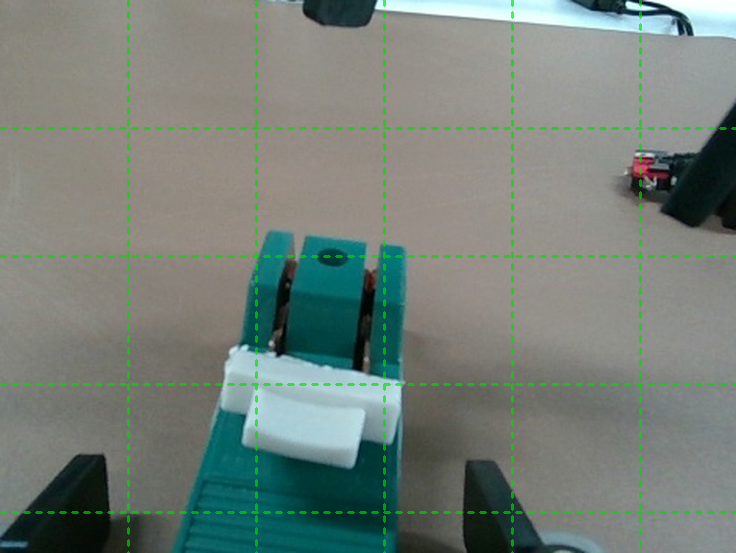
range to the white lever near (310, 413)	12.2cm
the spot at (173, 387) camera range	18.5cm
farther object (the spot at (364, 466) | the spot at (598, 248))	The spot at (598, 248)
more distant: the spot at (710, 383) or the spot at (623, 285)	The spot at (623, 285)
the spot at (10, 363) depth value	18.4cm
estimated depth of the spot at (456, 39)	56.4cm
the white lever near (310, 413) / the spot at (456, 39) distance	51.5cm
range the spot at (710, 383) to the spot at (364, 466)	14.5cm
